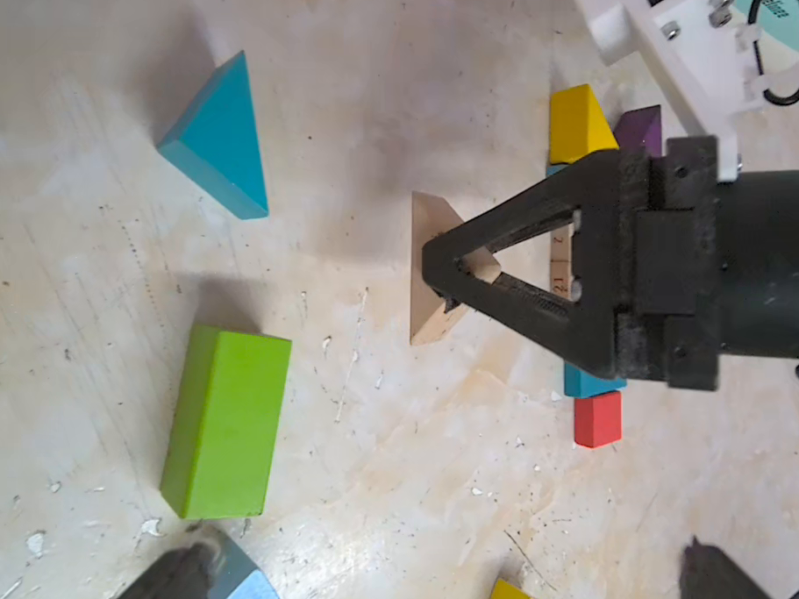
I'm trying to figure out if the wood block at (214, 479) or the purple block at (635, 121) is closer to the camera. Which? wood block
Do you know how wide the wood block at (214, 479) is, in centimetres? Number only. 3.7
